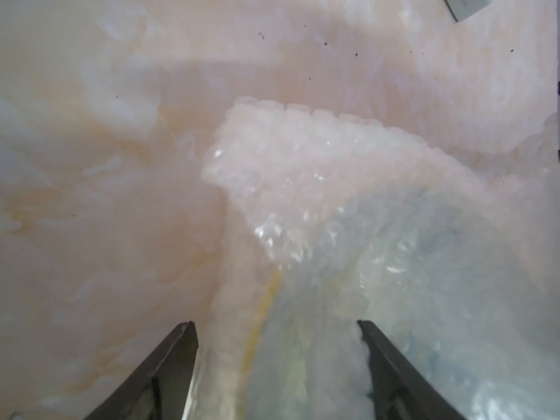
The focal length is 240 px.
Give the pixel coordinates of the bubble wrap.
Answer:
(298, 190)

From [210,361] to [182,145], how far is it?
91 millimetres

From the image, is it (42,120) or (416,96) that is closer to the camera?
(42,120)

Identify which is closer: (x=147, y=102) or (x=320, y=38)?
(x=147, y=102)

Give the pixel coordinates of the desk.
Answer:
(58, 182)

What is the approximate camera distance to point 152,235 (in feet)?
0.303

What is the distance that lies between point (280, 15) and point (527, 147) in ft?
1.312

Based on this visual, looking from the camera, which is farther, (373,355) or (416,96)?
(416,96)

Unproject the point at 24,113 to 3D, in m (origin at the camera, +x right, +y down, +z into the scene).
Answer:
(-0.080, -0.028, 0.071)

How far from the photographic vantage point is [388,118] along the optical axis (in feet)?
0.554

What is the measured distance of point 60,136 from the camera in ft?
0.249

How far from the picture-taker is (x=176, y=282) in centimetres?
9.8

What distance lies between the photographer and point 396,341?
149mm

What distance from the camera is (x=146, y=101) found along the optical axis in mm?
89

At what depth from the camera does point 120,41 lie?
8.3 cm

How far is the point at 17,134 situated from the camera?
70mm

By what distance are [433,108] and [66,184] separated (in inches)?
9.67

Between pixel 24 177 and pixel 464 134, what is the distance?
12.19 inches

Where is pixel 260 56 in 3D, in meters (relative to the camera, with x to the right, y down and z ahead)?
(-0.009, -0.070, 0.114)

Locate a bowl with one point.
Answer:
(301, 293)
